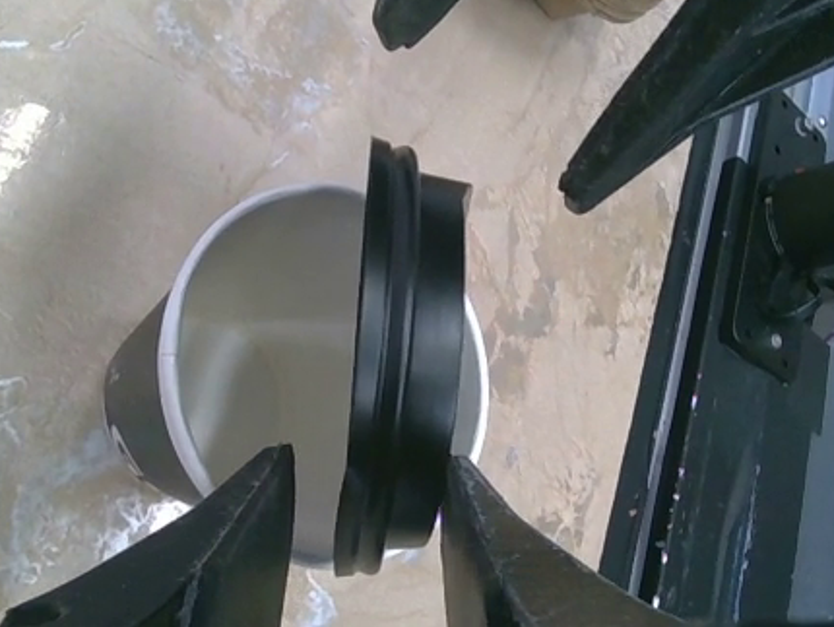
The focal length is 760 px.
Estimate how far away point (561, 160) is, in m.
0.399
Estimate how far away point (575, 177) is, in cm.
12.9
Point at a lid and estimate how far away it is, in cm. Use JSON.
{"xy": [414, 272], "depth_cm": 13.4}
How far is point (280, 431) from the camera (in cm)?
28.3
